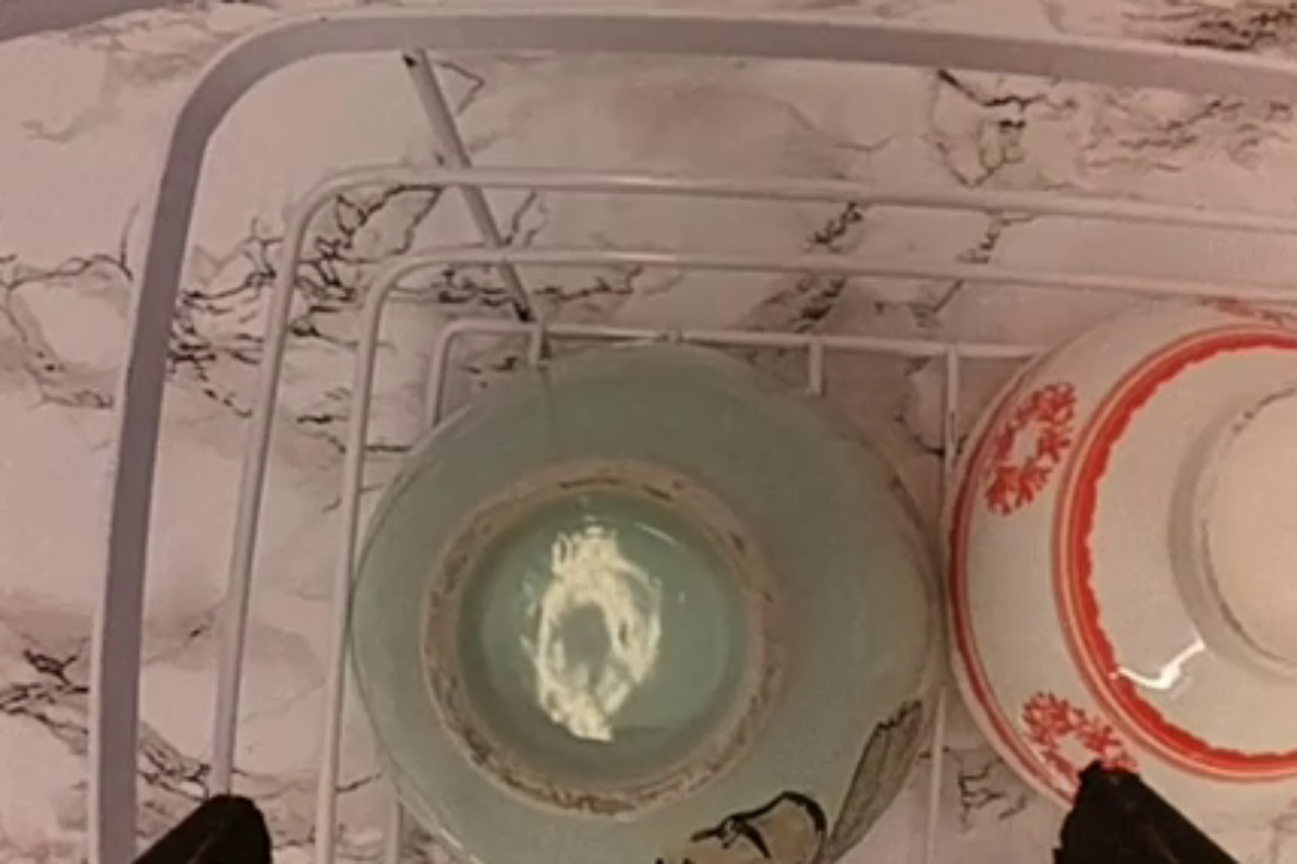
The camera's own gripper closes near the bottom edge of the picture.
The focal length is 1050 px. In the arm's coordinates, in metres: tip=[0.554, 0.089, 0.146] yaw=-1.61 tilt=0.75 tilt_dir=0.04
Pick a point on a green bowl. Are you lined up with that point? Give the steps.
Green bowl: pixel (650, 610)
Where the gripper would land if lowered straight down: (679, 788)
Offset right in the image ≈ -0.004 m
Offset up in the image ≈ 0.026 m
Image right, in the arm's axes = (cos(yaw), sin(yaw)) = (cos(-1.61), sin(-1.61)) = (-0.039, -0.999)
Image up, in the arm's axes = (-sin(yaw), cos(yaw)) = (0.999, -0.039)
Move = offset right × image right + offset up × image up = -0.004 × (-0.039, -0.999) + 0.026 × (0.999, -0.039) = (0.026, 0.003) m
Target = tip + move = (0.554, 0.089) + (0.026, 0.003) = (0.580, 0.092) m
Length of the move = √(0.026² + 0.003²) = 0.026 m
Lined up (within 0.02 m)? 0.026 ≥ 0.02, so no
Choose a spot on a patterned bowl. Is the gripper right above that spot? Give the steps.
Patterned bowl: pixel (1201, 556)
Where the gripper would land if lowered straight down: (679, 788)
Offset right in the image ≈ 0.083 m
Offset up in the image ≈ 0.030 m
Image right, in the arm's axes = (cos(yaw), sin(yaw)) = (cos(-1.61), sin(-1.61)) = (-0.039, -0.999)
Image up, in the arm's axes = (-sin(yaw), cos(yaw)) = (0.999, -0.039)
Move = offset right × image right + offset up × image up = 0.083 × (-0.039, -0.999) + 0.030 × (0.999, -0.039) = (0.027, -0.084) m
Target = tip + move = (0.554, 0.089) + (0.027, -0.084) = (0.581, 0.005) m
Length of the move = √(0.027² + (-0.084)²) = 0.088 m
Lined up (within 0.02 m)? 0.088 ≥ 0.02, so no
